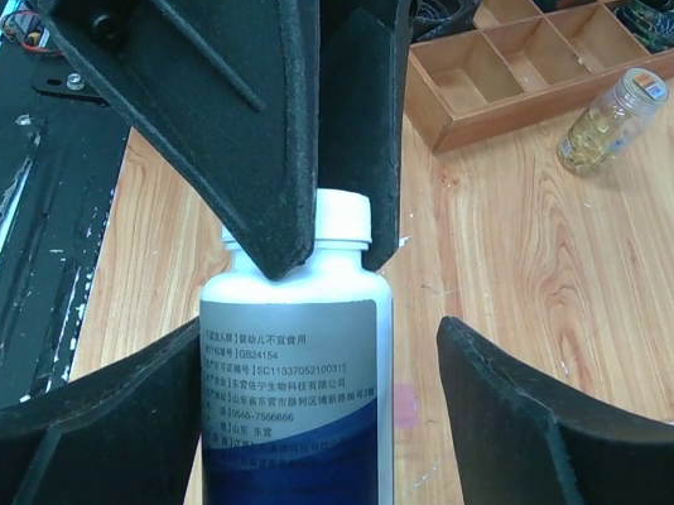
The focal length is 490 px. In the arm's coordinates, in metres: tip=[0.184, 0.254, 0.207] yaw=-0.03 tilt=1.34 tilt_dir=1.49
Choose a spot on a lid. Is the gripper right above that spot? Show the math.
Lid: pixel (342, 211)
Where the gripper would land: (327, 329)
Offset right in the image ≈ -0.004 m
Offset up in the image ≈ 0.013 m
Image right, in the arm's axes = (cos(yaw), sin(yaw)) = (cos(-0.03), sin(-0.03)) = (1.000, -0.030)
Image up, in the arm's axes = (-sin(yaw), cos(yaw)) = (0.030, 1.000)
Move = offset right · image right + offset up · image up = -0.004 · (1.000, -0.030) + 0.013 · (0.030, 1.000) = (-0.004, 0.013) m
Goal = tip + move = (0.184, 0.254) + (-0.004, 0.013) = (0.180, 0.267) m
Distance to move = √((-0.004)² + 0.013²) = 0.014 m
Lined up (within 0.02 m)? 0.014 < 0.02, so yes
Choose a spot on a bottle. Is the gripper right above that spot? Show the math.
Bottle: pixel (297, 386)
Where the gripper would land: (327, 329)
Offset right in the image ≈ -0.012 m
Offset up in the image ≈ -0.026 m
Image right, in the arm's axes = (cos(yaw), sin(yaw)) = (cos(-0.03), sin(-0.03)) = (1.000, -0.030)
Image up, in the arm's axes = (-sin(yaw), cos(yaw)) = (0.030, 1.000)
Move = offset right · image right + offset up · image up = -0.012 · (1.000, -0.030) + (-0.026) · (0.030, 1.000) = (-0.013, -0.026) m
Goal = tip + move = (0.184, 0.254) + (-0.013, -0.026) = (0.171, 0.228) m
Distance to move = √((-0.013)² + (-0.026)²) = 0.029 m
Lined up (within 0.02 m)? 0.029 ≥ 0.02, so no
